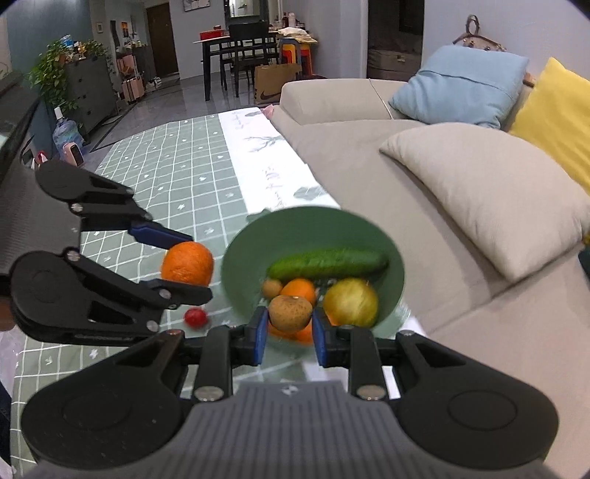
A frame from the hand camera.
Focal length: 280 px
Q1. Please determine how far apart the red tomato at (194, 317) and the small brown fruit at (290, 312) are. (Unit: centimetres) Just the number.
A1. 22.3

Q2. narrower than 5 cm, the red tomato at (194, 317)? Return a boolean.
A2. True

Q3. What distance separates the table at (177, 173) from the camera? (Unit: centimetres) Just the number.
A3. 61.3

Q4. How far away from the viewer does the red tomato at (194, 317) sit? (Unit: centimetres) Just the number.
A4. 31.1

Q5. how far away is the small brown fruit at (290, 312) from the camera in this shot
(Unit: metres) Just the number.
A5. 0.127

